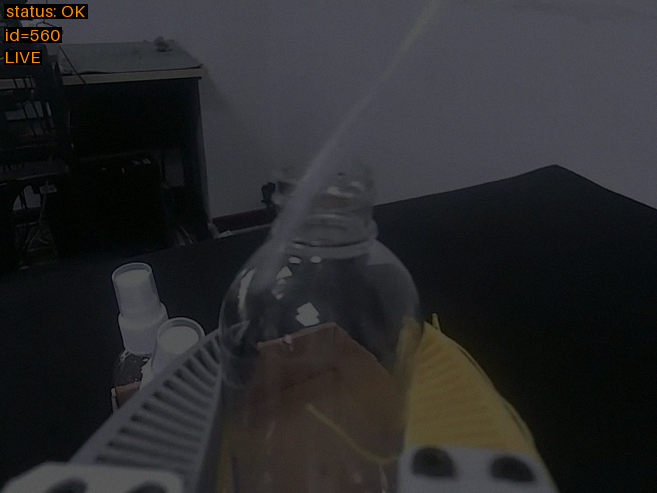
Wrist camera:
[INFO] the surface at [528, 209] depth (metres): 0.68
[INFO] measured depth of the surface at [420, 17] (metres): 1.04
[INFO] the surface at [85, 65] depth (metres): 1.73
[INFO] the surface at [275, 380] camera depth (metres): 0.09
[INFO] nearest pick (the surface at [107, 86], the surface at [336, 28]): surface at [336, 28]
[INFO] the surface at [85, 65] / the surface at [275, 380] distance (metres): 1.96
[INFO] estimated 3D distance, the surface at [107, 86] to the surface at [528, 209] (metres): 1.59
